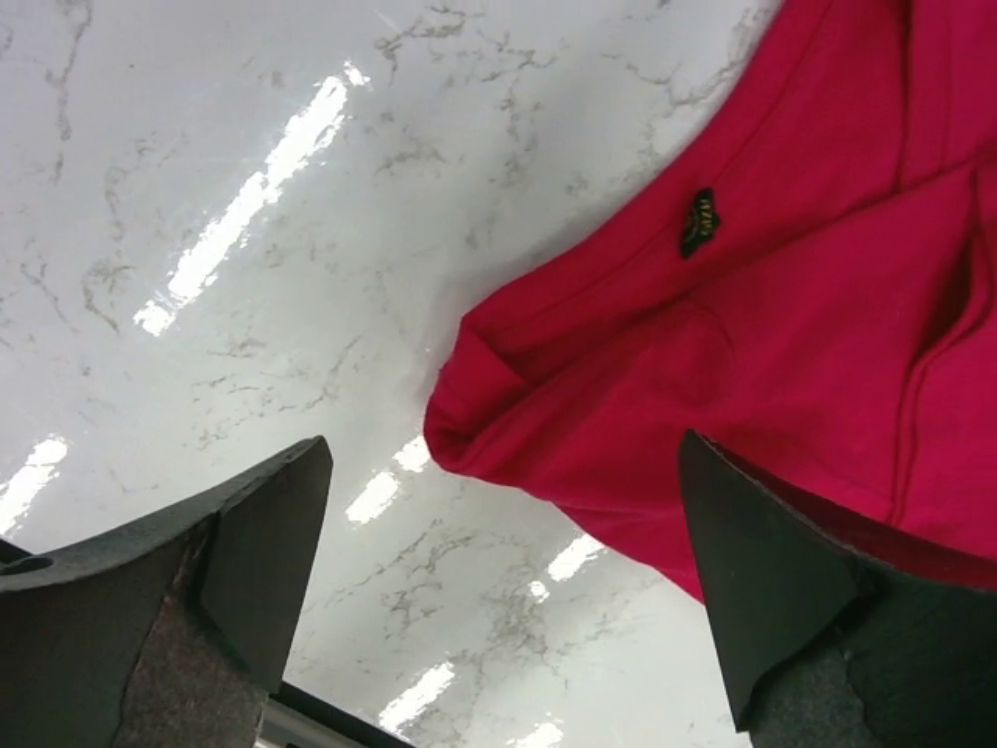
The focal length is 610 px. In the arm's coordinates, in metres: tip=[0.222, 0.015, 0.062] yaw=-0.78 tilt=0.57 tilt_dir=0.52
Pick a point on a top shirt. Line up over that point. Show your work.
Top shirt: at (784, 303)
Where the gripper would land: (479, 394)
Gap right in the picture ~ 0.098 m
Gap up in the picture ~ 0.024 m
Picture right, in the arm's axes = (cos(yaw), sin(yaw)) = (cos(-0.78), sin(-0.78)) = (0.711, -0.703)
Picture up, in the arm's axes = (-sin(yaw), cos(yaw)) = (0.703, 0.711)
Move = gap right * picture right + gap up * picture up = 0.098 * (0.711, -0.703) + 0.024 * (0.703, 0.711) = (0.087, -0.052) m
Target = tip + move = (0.222, 0.015) + (0.087, -0.052) = (0.309, -0.037) m
Length of the move = sqrt(0.087**2 + (-0.052)**2) = 0.101 m
Lined up before moving (within 0.02 m)? 0.101 >= 0.02, so no
